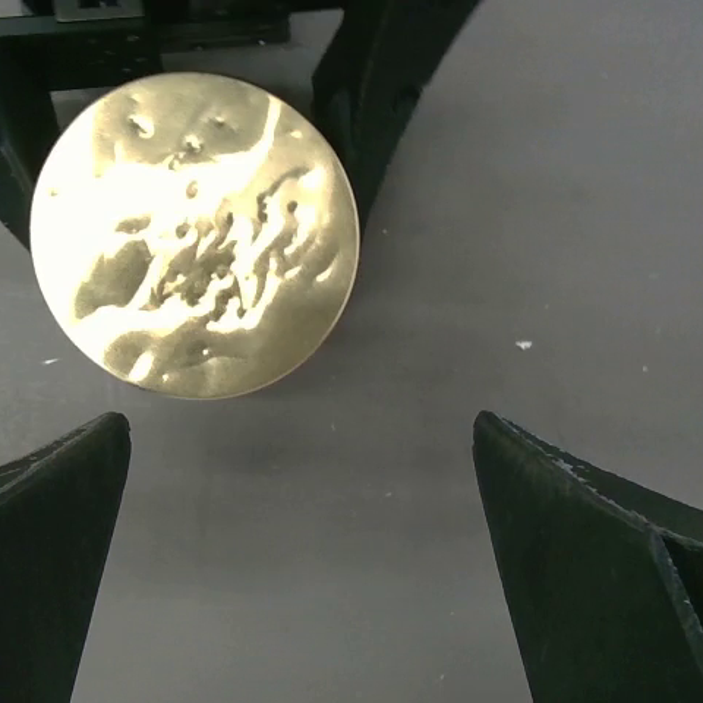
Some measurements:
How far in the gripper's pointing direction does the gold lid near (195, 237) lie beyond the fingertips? 1.3 in.
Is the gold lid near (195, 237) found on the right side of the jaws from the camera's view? No.
